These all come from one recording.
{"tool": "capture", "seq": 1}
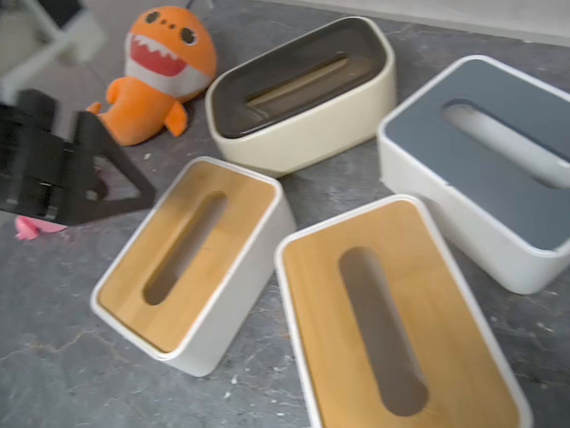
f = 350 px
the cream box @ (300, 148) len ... 19.4 cm
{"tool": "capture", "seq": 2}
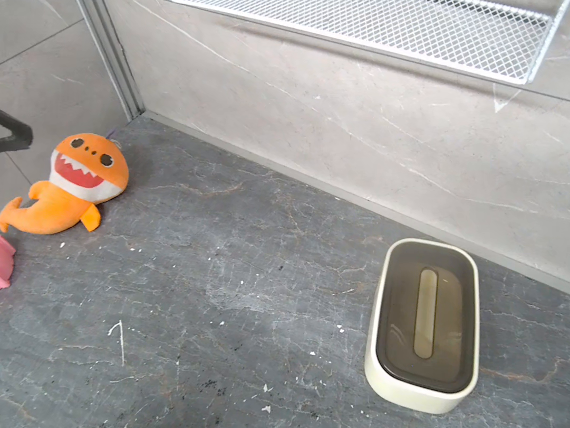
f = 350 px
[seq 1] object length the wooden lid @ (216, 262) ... 16.9 cm
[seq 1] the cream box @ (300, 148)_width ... 13.3 cm
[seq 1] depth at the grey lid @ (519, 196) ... 25.8 cm
